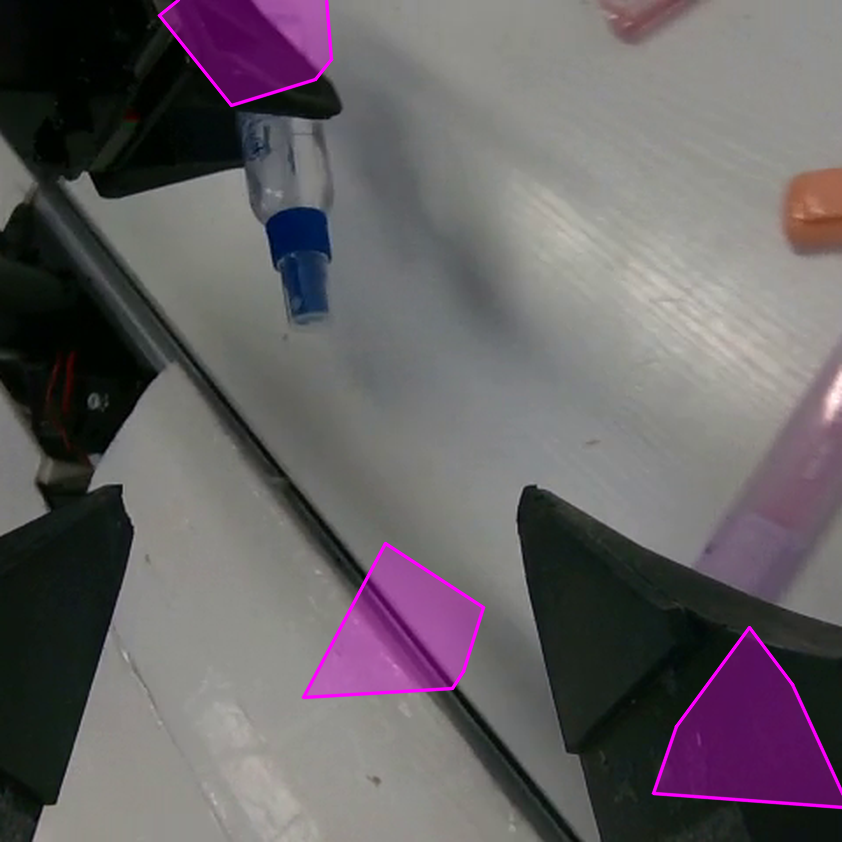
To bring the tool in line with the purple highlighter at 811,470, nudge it right.
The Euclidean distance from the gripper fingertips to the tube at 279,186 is 139 mm.
